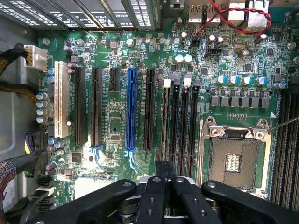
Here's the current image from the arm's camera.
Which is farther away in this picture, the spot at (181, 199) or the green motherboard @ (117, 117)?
The green motherboard @ (117, 117) sits farther back.
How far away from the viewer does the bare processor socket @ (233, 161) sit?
It's about 8.0 inches away.
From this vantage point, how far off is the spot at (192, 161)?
I'd estimate 8.1 inches.
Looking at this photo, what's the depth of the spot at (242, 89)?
Estimated at 7.7 inches.
